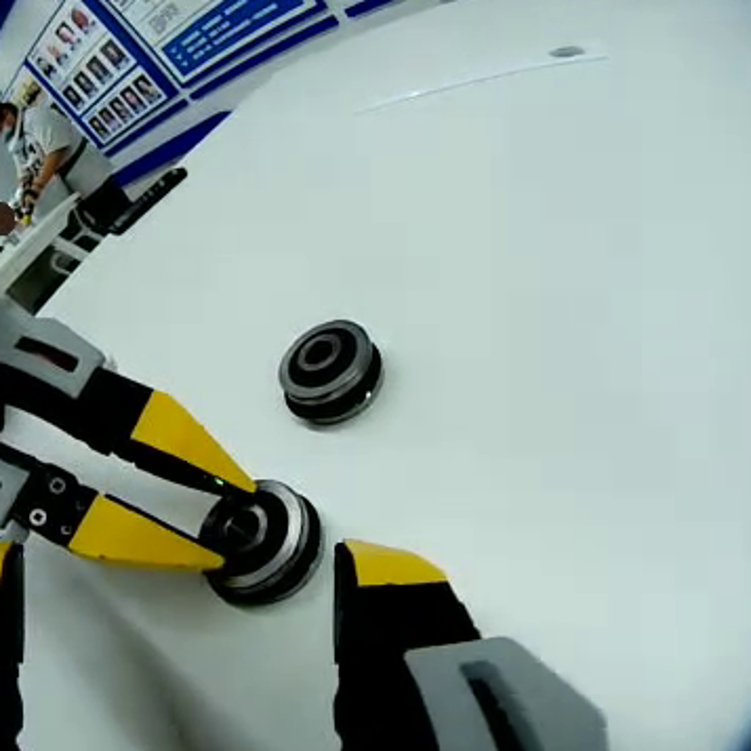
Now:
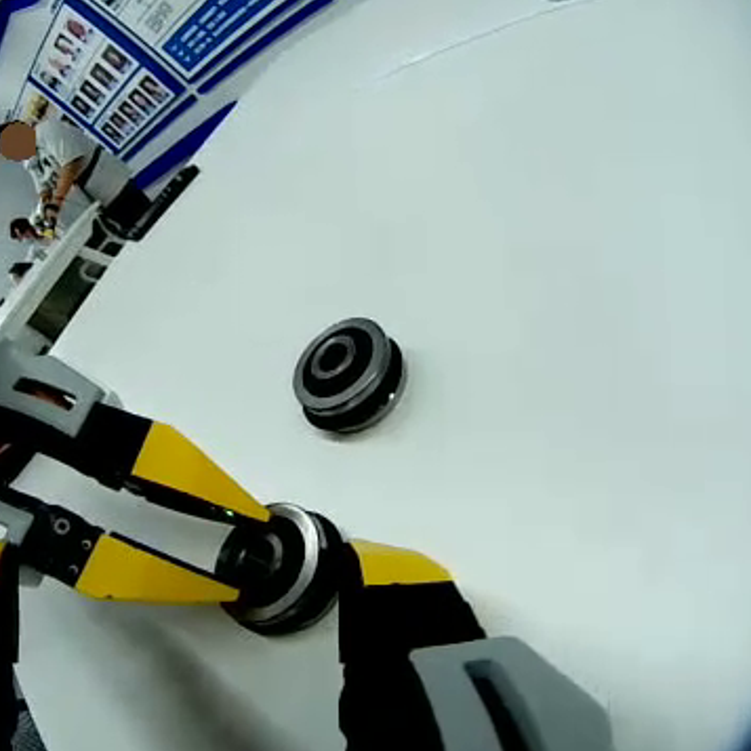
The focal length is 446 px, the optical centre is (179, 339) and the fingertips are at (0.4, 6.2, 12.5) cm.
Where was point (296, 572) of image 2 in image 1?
[279, 545]
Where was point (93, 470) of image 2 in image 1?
[85, 433]
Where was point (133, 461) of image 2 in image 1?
[133, 426]
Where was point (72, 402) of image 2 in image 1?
[74, 365]
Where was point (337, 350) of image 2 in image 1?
[323, 347]
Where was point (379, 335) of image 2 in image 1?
[363, 337]
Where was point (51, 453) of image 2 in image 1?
[43, 414]
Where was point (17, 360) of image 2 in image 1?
[20, 320]
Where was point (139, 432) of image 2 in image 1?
[140, 399]
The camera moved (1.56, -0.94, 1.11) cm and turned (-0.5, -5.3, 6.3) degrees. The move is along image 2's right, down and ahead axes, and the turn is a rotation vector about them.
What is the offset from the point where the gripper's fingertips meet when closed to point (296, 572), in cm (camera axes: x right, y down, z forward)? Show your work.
Match in image 1: (279, 545)
Lens distortion: large, but it has little effect on this depth
With the camera's turn undone = (279, 545) rotated by (0.5, 5.3, -6.3) degrees = (345, 531)
Disparity in x = 345 - 296 = 49 px
Pixels from centre = 345 - 179 = 166 px
Depth = (focal length × move right - pixels from centre × move ahead) / disparity = (446 × 1.56 - 166 × 1.11) / 49 = (695.76 - 184.26) / 49 = 511.5 / 49 = 10.4 cm
Right of the camera ≈ 3.1 cm
Down from the camera ≈ 6.2 cm
From the fingertips = (right, down, depth) - fingertips = (3.1, 6.2, 10.4) - (0.4, 6.2, 12.5) = (2.7, 0.0, -2.1) cm
Between the fingers? maybe
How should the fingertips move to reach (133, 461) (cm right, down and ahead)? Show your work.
Match in image 1: (133, 426)
Lens distortion: small
With the camera's turn undone = (133, 426) rotated by (0.5, 5.3, -6.3) degrees = (184, 424)
Disparity in x = 184 - 133 = 51 px
Pixels from centre = 184 - 179 = 5 px
Depth = (focal length × move right - pixels from centre × move ahead) / disparity = (446 × 1.56 - 5 × 1.11) / 51 = (695.76 - 5.55) / 51 = 690.21 / 51 = 13.5 cm
Right of the camera = (x - centre x) × depth / focal length = (133 - 179) × 13.5 / 446 = -1.4 cm
Down from the camera = (y - centre y) × depth / focal length = (461 - 339) × 13.5 / 446 = 3.7 cm
From the fingertips = (right, down, depth) - fingertips = (-1.4, 3.7, 13.5) - (0.4, 6.2, 12.5) = (-1.8, -2.5, 1.0) cm
Between the fingers? no
